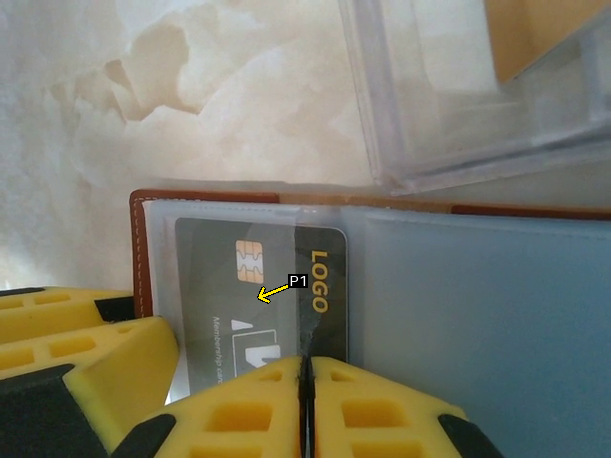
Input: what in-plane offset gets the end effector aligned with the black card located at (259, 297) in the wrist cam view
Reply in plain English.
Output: I'd say 1.3 centimeters left and 1.3 centimeters up.
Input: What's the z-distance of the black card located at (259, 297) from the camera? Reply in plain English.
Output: About 10.1 centimeters.
